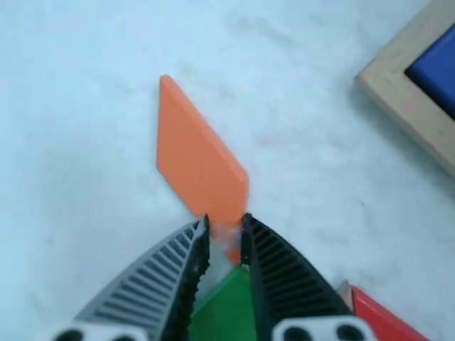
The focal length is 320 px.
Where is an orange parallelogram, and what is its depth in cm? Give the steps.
Pixel: (197, 158)
Opposite edges: (158, 115), (240, 219)
Size in the image = sqrt((240 - 158)^2 + (219 - 115)^2) = 132 px
Physical size ≈ 4.9 cm
Distance from the camera = focal length * physical size / size in the image = 320 * 4.9 / 132 = 11.9 cm
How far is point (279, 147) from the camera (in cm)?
11.7
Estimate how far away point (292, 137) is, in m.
0.116
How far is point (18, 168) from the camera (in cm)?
14.4
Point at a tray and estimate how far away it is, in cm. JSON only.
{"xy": [398, 92], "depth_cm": 10.2}
